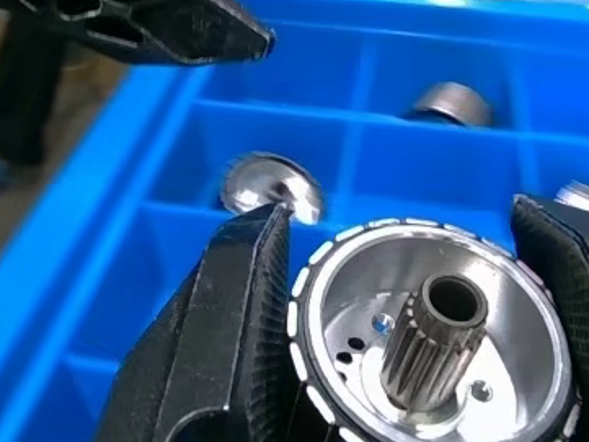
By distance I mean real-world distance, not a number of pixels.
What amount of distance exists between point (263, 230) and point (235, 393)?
2.9 centimetres

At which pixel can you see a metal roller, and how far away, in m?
[433, 374], 0.073 m

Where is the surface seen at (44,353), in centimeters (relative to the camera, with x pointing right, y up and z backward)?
(-5.4, -2.8, -14.4)

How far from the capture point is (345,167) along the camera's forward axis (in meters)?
0.204

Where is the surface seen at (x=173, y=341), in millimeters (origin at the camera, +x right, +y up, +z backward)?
(-13, -13, -69)

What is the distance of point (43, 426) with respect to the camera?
0.140 meters

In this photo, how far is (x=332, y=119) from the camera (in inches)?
8.50

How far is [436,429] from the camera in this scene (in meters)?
0.074

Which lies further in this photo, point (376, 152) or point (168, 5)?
point (376, 152)

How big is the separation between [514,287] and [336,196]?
11.7 cm

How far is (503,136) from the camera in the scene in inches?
8.24

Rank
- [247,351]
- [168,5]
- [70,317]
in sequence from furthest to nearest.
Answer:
[70,317], [168,5], [247,351]

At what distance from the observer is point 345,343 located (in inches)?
3.20

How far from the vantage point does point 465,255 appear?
3.33 inches

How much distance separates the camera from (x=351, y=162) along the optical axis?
0.674 ft

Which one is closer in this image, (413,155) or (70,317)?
(70,317)

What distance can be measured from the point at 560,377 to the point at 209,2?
3.05 inches

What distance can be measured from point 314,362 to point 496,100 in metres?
0.195
